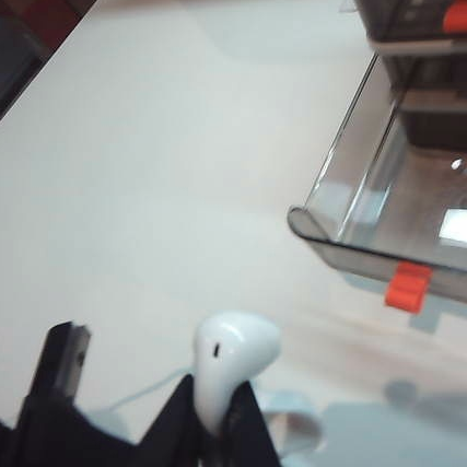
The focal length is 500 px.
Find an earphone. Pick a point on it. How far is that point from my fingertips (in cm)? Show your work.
Where the fingertips would meet: at (217, 396), depth ≈ 9.6 cm
Earphone: at (237, 343), depth ≈ 9.2 cm
Forward = object depth - fingertip depth = 9.2 - 9.6 = -0.4 cm
Right of the fingertips ≈ 0.4 cm
Down from the fingertips ≈ -1.1 cm
Distance = √(forward² + right² + down²) = √((-0.4)² + 0.4² + (-1.1)²) = 1.2 cm
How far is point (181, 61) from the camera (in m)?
0.599
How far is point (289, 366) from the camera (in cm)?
31.7
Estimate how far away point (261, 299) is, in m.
0.355
